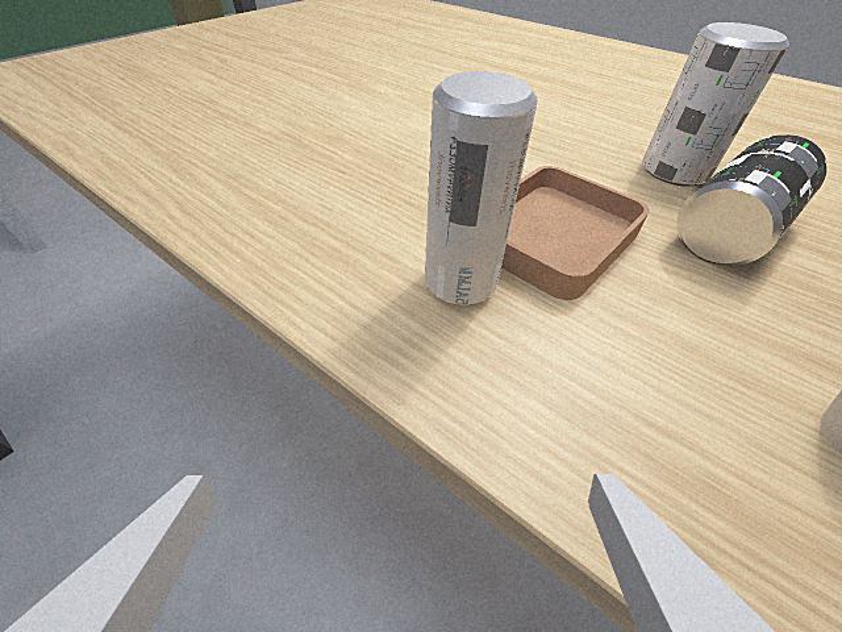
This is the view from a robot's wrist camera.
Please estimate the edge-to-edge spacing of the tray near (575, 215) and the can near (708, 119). approx. 8.9cm
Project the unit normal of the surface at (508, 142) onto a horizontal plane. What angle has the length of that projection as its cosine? approx. 0 deg
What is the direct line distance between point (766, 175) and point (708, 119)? approx. 9.8cm
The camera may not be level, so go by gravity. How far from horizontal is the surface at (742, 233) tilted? approx. 90 deg
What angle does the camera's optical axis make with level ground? approx. 48 deg
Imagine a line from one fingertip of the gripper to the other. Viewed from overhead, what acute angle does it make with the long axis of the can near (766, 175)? approx. 44 deg
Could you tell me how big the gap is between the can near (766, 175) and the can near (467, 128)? approx. 15.4cm
